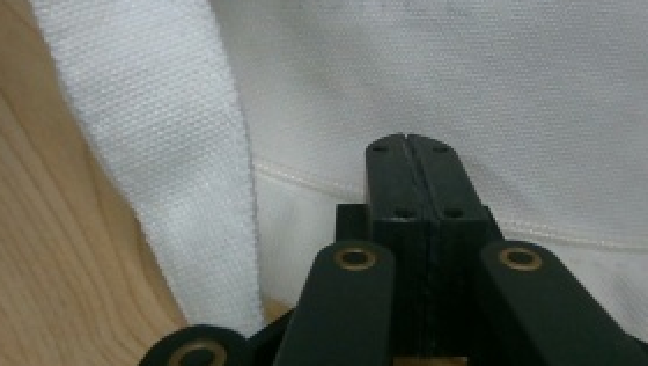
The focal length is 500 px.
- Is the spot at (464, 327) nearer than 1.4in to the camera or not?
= no
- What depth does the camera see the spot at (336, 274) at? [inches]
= 2.7
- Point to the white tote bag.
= (568, 17)
